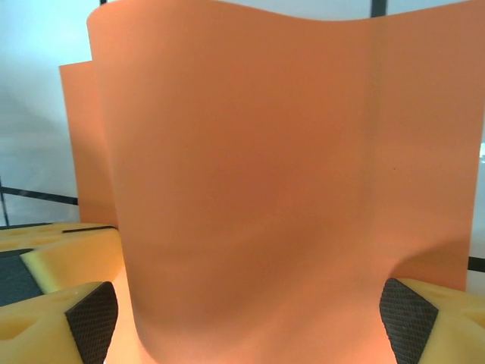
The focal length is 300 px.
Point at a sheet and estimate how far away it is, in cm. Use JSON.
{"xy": [258, 151], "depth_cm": 10.0}
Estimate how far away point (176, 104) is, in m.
0.103
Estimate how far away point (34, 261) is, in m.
0.100
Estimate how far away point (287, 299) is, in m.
0.109
